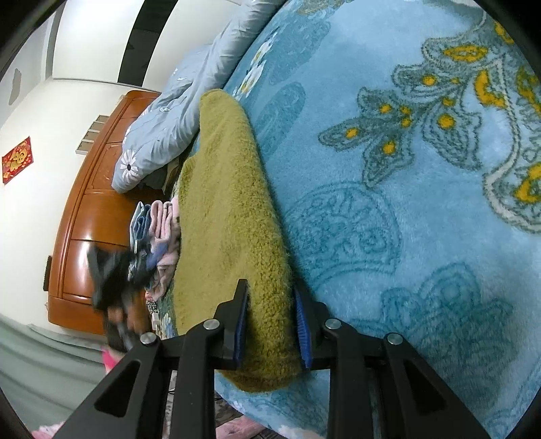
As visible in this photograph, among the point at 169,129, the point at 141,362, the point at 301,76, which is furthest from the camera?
the point at 169,129

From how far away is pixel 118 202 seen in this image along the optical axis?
840mm

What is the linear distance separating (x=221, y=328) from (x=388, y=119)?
0.414ft

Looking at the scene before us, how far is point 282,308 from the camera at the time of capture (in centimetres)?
10.3

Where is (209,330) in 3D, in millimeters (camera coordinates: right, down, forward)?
(-24, 40, 75)

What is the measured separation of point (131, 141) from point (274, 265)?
1006 mm

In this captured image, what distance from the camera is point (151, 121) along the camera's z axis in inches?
29.16

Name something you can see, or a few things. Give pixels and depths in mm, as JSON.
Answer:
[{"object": "wooden bed board", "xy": [91, 209], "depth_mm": 756}, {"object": "blanket", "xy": [405, 202], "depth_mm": 73}]

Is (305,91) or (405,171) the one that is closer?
(405,171)

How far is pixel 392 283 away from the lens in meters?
0.075

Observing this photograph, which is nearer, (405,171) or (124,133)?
(405,171)

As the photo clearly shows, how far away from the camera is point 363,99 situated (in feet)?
0.314

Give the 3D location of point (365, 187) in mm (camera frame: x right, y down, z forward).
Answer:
(47, -22, 92)

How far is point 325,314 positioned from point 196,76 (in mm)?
873

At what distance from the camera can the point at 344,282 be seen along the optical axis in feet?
0.317

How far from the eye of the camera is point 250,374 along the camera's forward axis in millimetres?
95

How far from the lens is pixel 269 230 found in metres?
0.130

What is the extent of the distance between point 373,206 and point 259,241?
70 millimetres
